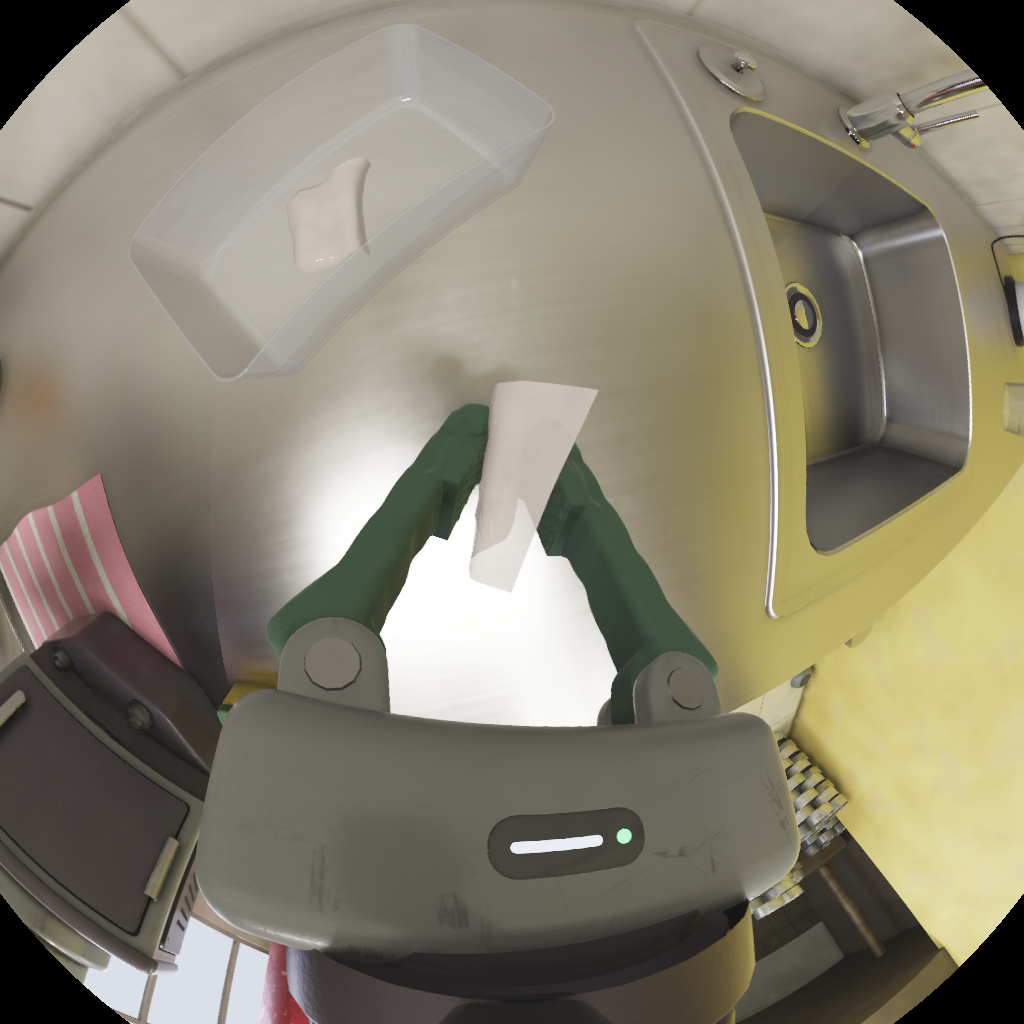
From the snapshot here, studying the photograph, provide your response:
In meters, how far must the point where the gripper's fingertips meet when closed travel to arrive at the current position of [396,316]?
0.094

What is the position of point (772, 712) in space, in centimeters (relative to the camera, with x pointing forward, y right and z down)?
(168.2, 152.9, 117.7)

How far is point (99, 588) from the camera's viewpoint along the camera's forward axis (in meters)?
0.169

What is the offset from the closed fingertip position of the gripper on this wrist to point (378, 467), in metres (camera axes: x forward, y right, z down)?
(0.048, -0.064, 0.001)

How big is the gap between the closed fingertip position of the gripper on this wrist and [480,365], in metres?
0.064

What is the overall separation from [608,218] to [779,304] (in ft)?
0.410

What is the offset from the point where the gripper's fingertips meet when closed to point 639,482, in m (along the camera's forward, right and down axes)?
(0.068, 0.072, 0.007)

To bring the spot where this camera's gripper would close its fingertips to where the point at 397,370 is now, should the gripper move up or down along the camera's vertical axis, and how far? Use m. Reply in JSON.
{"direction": "up", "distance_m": 0.045}

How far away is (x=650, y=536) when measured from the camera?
0.694ft

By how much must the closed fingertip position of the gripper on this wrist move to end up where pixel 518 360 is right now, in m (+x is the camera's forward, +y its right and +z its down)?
(0.043, 0.006, -0.051)

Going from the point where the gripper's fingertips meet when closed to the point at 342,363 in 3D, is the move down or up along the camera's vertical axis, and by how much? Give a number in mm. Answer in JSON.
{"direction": "up", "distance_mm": 49}

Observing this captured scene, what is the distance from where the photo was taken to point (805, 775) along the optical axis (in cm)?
143.1

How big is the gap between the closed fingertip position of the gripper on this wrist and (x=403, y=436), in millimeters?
69

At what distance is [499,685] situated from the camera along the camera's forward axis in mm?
226

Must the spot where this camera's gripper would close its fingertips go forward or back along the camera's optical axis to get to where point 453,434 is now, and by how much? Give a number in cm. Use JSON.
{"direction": "back", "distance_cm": 2.2}

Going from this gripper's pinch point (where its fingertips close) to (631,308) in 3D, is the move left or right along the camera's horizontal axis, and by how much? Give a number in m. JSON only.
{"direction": "right", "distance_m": 0.065}

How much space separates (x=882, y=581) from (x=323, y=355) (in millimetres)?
524

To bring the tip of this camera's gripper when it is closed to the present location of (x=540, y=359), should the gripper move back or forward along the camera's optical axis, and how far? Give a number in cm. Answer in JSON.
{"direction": "forward", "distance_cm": 4.4}

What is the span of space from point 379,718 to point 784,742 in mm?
2827

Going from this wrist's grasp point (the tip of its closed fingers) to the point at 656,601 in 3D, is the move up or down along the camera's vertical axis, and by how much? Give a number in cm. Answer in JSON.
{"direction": "down", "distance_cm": 4.4}
